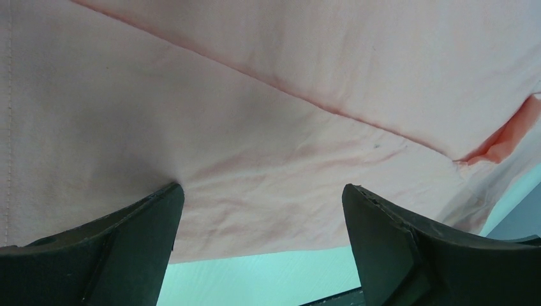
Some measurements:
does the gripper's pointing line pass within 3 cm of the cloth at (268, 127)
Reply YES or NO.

YES.

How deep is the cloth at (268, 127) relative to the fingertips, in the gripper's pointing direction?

About 27 mm.

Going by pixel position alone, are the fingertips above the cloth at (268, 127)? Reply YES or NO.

NO.

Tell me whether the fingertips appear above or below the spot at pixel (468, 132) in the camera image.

Below.

